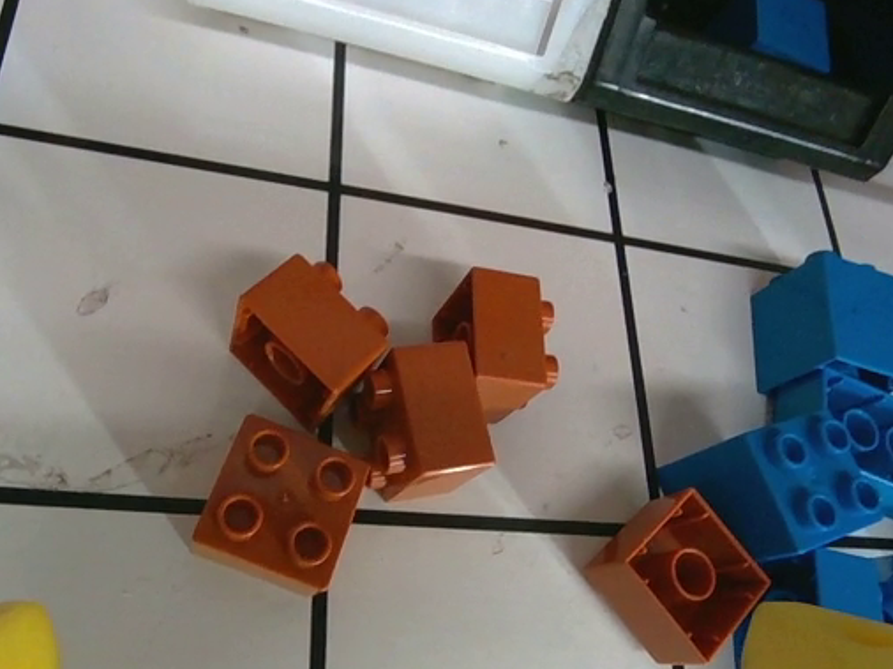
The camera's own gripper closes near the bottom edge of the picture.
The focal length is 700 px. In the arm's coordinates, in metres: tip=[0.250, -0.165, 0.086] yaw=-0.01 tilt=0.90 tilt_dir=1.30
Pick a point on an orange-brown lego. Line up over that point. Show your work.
Orange-brown lego: at (299, 336)
Where the gripper would land: (291, 654)
Gap right in the image ≈ -0.008 m
Gap up in the image ≈ 0.066 m
Image right, in the arm's axes = (cos(yaw), sin(yaw)) = (cos(-0.01), sin(-0.01)) = (1.000, -0.010)
Image up, in the arm's axes = (-sin(yaw), cos(yaw)) = (0.010, 1.000)
Move = gap right × image right + gap up × image up = -0.008 × (1.000, -0.010) + 0.066 × (0.010, 1.000) = (-0.007, 0.066) m
New position = tip + move = (0.250, -0.165) + (-0.007, 0.066) = (0.243, -0.099) m
Length of the move = √((-0.007)² + 0.066²) = 0.066 m
Already lined up (within 0.02 m)? 0.066 ≥ 0.02, so no
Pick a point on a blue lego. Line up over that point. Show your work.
Blue lego: at (833, 313)
Where the gripper would land: (291, 654)
Gap right in the image ≈ 0.154 m
Gap up in the image ≈ 0.098 m
Image right, in the arm's axes = (cos(yaw), sin(yaw)) = (cos(-0.01), sin(-0.01)) = (1.000, -0.010)
Image up, in the arm's axes = (-sin(yaw), cos(yaw)) = (0.010, 1.000)
Move = gap right × image right + gap up × image up = 0.154 × (1.000, -0.010) + 0.098 × (0.010, 1.000) = (0.155, 0.096) m
New position = tip + move = (0.250, -0.165) + (0.155, 0.096) = (0.405, -0.069) m
Length of the move = √(0.155² + 0.096²) = 0.182 m
Already lined up (within 0.02 m)? 0.182 ≥ 0.02, so no
